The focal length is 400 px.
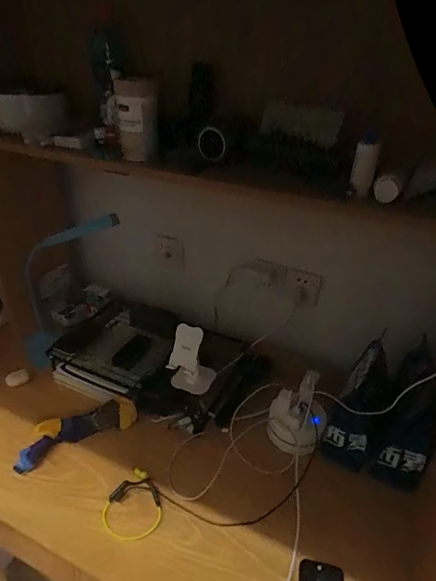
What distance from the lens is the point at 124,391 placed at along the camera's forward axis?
895 millimetres

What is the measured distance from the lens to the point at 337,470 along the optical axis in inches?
30.29

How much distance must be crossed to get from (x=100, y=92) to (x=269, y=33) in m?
0.278

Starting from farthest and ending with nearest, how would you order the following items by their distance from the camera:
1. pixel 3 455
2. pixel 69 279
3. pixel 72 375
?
pixel 69 279 > pixel 72 375 > pixel 3 455

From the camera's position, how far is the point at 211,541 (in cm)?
68.5

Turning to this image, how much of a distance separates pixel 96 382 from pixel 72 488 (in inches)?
8.87

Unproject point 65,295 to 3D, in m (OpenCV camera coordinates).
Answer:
(-0.422, 0.014, 1.116)

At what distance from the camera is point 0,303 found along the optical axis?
114.9 cm

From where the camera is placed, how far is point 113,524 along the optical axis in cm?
69.8

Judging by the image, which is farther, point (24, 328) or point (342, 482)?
point (24, 328)

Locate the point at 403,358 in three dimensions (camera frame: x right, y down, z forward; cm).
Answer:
(38.7, 14.3, 84.5)

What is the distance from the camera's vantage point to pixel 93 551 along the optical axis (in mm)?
667

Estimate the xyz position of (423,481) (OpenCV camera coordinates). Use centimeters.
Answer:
(37.2, 34.6, 73.1)

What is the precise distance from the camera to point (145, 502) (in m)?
0.722

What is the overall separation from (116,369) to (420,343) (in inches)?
25.71

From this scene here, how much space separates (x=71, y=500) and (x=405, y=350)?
2.331ft

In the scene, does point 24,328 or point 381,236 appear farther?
point 24,328

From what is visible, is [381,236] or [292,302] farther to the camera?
[292,302]

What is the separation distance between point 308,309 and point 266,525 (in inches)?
19.25

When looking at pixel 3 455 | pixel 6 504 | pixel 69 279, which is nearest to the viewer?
pixel 6 504

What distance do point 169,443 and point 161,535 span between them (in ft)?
0.620

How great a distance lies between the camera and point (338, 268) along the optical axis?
3.059 feet

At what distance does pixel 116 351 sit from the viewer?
927mm
